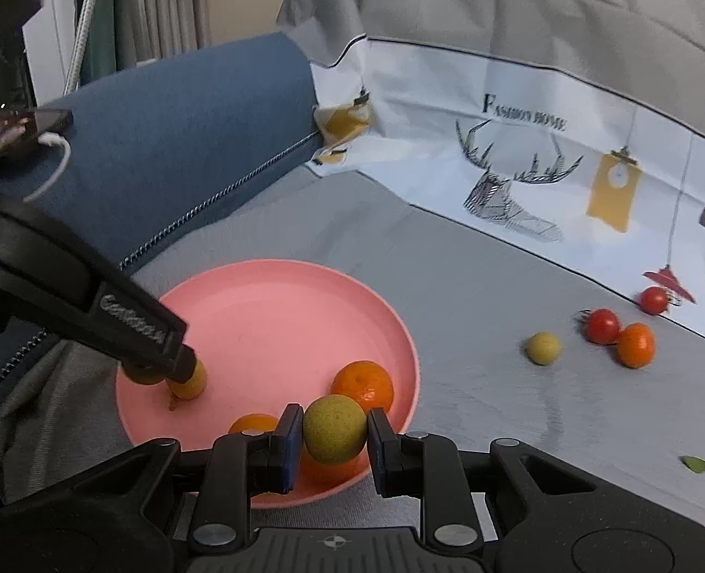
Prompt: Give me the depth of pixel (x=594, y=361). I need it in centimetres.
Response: 29.8

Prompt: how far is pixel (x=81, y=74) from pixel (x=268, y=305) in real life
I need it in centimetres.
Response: 66.8

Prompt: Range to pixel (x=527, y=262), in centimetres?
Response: 39.3

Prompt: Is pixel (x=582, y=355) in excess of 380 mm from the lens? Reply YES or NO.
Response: NO.

